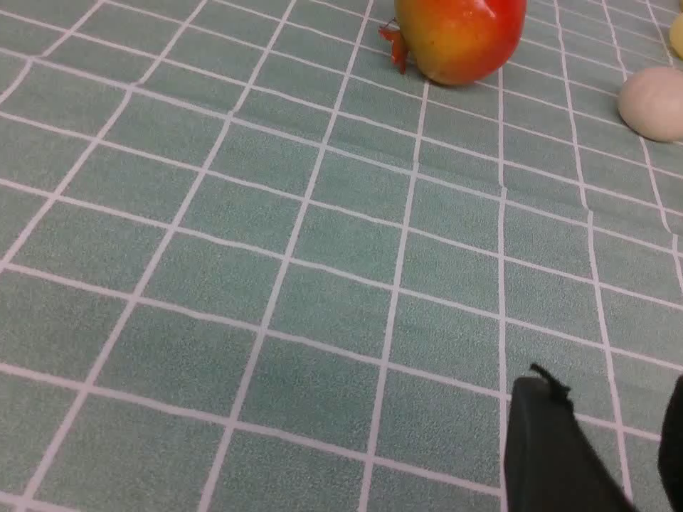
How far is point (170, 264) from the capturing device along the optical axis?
255 mm

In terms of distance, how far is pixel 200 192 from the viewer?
286 millimetres

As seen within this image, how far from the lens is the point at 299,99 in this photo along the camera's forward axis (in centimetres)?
35.3

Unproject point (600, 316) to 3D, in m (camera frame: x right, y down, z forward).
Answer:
(0.119, 0.028, 0.291)

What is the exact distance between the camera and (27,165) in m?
0.274

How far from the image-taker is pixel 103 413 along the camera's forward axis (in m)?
0.209

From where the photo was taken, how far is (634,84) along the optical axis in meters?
0.408

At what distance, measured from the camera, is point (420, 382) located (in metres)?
0.243

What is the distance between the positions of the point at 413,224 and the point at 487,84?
0.158 metres

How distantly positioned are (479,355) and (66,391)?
15.3cm

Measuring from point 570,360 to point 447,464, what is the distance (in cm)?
8.0

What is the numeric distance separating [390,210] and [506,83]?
168 millimetres

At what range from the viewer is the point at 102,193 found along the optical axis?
0.895 feet

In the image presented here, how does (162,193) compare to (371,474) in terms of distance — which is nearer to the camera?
(371,474)

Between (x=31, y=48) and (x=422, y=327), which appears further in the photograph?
(x=31, y=48)

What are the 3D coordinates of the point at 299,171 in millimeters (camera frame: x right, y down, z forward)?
(-20, -41, 312)

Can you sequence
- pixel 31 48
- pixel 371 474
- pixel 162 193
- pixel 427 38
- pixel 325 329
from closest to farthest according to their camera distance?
pixel 371 474 < pixel 325 329 < pixel 162 193 < pixel 31 48 < pixel 427 38

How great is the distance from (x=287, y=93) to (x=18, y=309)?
18.6cm

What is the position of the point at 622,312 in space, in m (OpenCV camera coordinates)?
(0.131, 0.026, 0.296)

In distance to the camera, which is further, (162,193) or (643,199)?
(643,199)

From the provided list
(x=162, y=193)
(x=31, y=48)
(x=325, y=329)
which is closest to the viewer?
(x=325, y=329)

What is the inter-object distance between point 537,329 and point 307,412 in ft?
0.367

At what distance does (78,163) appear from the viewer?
0.923 feet
